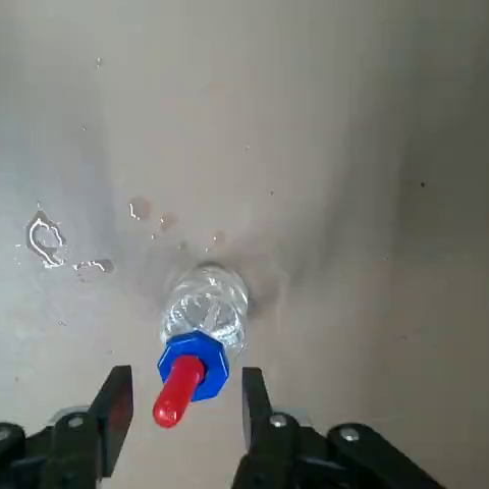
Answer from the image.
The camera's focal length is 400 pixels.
What's the fingertip-to-target distance if the target is the bottle near column 205, row 313 (millimetres)? Number only.
=> 74
Tell me how far into the scene the red-tipped dropper near column 184, row 377 sits, measured from the camera. Use millimetres. Number only.
=> 178
How far should you strafe to line up with the red-tipped dropper near column 184, row 377 (millimetres)?
=> left 3
